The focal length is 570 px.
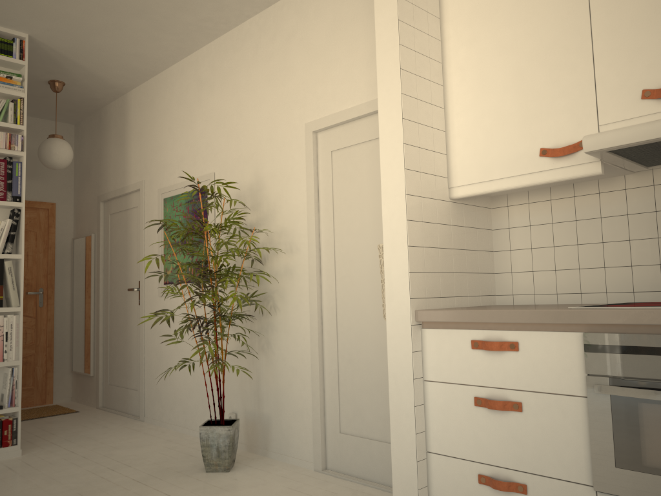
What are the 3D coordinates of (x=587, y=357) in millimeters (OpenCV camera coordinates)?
(747, 331, 1667)

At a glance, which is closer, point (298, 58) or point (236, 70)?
point (298, 58)

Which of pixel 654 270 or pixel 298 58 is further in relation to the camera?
pixel 298 58

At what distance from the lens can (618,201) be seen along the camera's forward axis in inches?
85.3

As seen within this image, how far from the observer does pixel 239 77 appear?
3978 millimetres

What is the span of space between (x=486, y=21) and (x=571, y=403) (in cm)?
144

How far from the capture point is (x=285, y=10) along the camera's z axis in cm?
365

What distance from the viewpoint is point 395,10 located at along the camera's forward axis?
2.20 metres

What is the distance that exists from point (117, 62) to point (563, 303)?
12.7ft

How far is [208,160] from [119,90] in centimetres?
159

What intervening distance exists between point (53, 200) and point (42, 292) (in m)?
0.96

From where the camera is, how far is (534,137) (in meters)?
2.07

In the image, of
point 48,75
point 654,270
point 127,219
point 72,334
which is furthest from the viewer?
point 72,334

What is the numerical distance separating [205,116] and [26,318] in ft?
9.86

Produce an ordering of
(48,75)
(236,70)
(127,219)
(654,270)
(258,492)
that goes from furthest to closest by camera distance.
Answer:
(127,219) > (48,75) > (236,70) > (258,492) > (654,270)

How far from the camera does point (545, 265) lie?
2.36 m

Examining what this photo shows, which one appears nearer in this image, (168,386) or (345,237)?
(345,237)

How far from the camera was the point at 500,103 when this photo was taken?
2.17 m

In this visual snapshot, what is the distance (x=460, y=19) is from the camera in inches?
90.9

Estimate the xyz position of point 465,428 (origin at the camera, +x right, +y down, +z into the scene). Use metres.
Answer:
(0.46, 0.63, 1.96)

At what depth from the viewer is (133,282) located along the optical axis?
508 cm

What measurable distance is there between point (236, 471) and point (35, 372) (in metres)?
3.36

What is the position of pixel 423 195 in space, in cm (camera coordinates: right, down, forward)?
(35, -19, 219)
